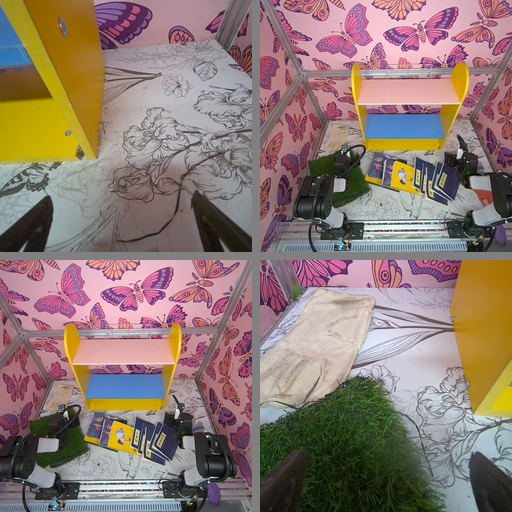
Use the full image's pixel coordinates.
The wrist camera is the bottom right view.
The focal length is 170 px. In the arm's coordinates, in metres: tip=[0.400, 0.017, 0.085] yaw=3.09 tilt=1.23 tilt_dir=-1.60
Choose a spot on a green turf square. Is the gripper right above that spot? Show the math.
Green turf square: pixel (311, 452)
Spot straight below the gripper: (387, 480)
Error right in the picture ~ -0.066 m
Error up in the picture ~ 0.023 m
Picture right, in the arm's axes = (cos(yaw), sin(yaw)) = (cos(3.09), sin(3.09)) = (-0.999, 0.052)
Picture up, in the arm's axes = (-sin(yaw), cos(yaw)) = (-0.052, -0.999)
Move = error right * picture right + error up * picture up = -0.066 * (-0.999, 0.052) + 0.023 * (-0.052, -0.999) = (0.065, -0.026) m
New position = tip + move = (0.400, 0.017) + (0.065, -0.026) = (0.465, -0.009) m
Distance to move = sqrt(0.065**2 + (-0.026)**2) = 0.070 m
Lined up (within 0.02 m)? 0.070 >= 0.02, so no
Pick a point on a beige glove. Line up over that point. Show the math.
Beige glove: pixel (316, 343)
Spot straight below the gripper: (387, 480)
Error right in the picture ~ -0.109 m
Error up in the picture ~ 0.180 m
Picture right, in the arm's axes = (cos(yaw), sin(yaw)) = (cos(3.09), sin(3.09)) = (-0.999, 0.052)
Picture up, in the arm's axes = (-sin(yaw), cos(yaw)) = (-0.052, -0.999)
Move = error right * picture right + error up * picture up = -0.109 * (-0.999, 0.052) + 0.180 * (-0.052, -0.999) = (0.100, -0.185) m
New position = tip + move = (0.400, 0.017) + (0.100, -0.185) = (0.500, -0.168) m
Distance to move = sqrt(0.100**2 + (-0.185)**2) = 0.210 m
Already lined up (within 0.02 m)? 0.210 >= 0.02, so no
